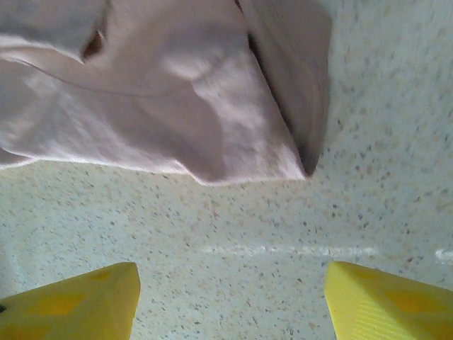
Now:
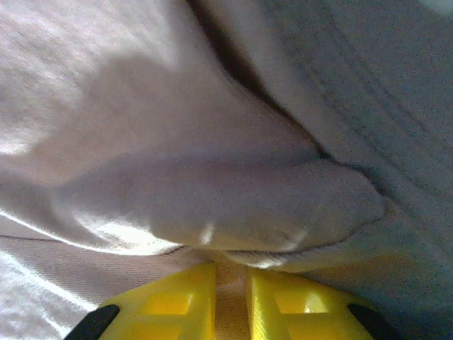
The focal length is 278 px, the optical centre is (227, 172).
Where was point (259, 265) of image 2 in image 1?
moved
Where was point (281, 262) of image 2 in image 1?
moved
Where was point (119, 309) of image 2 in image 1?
on the gripper
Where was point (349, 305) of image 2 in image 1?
on the gripper
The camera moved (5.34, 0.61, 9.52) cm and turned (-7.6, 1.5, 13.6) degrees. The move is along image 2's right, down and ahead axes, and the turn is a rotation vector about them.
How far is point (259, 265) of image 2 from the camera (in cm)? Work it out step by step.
In image 1: it moved, so can't triangulate
Depth by eye ≈ 8.0 cm
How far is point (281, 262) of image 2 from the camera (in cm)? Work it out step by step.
In image 1: it moved, so can't triangulate
Depth by eye ≈ 7.7 cm
